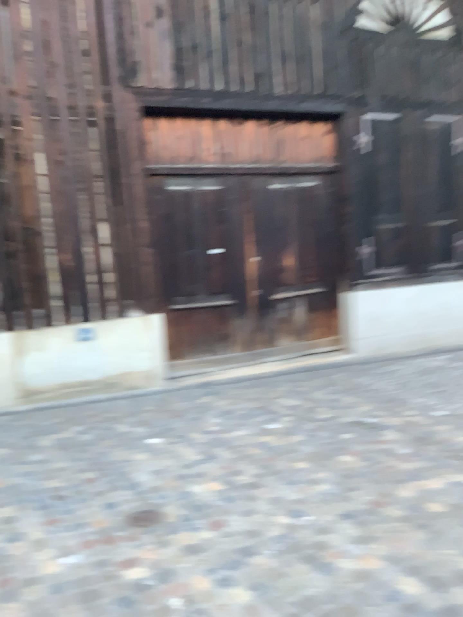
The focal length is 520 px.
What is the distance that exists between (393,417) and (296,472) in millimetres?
1285

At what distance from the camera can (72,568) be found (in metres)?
2.35

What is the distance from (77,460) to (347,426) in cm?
199

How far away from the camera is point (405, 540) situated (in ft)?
8.01

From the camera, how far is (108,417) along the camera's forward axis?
4488mm

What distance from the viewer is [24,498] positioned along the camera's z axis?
302 centimetres

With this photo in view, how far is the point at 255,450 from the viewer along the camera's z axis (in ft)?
11.8

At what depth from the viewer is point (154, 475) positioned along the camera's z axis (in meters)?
3.28

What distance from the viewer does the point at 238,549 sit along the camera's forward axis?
2438 mm

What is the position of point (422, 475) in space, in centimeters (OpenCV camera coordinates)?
(114, 103, 309)

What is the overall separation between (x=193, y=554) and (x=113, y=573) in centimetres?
37

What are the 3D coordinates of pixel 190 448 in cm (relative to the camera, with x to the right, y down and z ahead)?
(-28, 104, 369)

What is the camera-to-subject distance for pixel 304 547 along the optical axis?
2.42 m

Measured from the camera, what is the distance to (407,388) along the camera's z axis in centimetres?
494

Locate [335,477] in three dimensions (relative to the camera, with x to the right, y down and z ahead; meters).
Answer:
(0.63, 1.05, 3.11)
